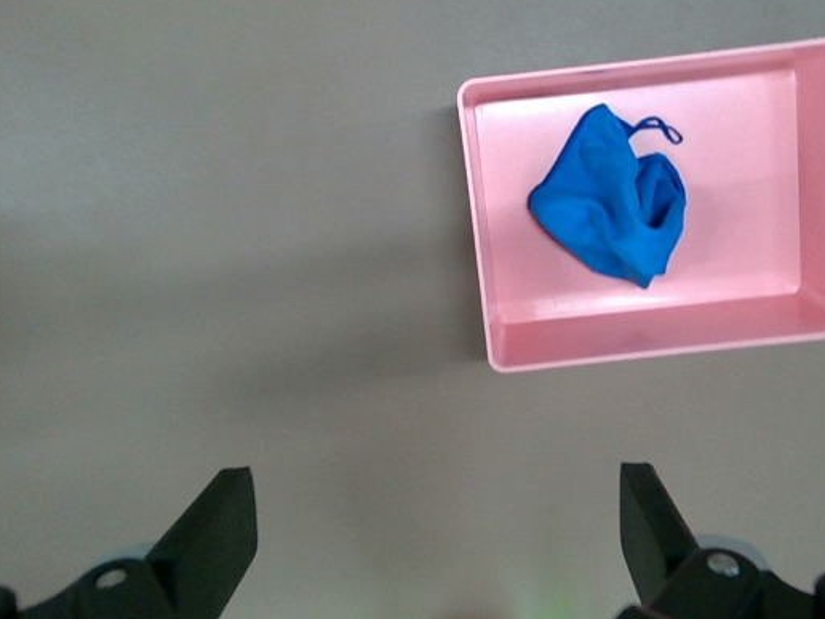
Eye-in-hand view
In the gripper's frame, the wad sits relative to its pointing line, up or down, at 49 mm up.
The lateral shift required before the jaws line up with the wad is 131 mm right.
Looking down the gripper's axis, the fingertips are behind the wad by 386 mm.
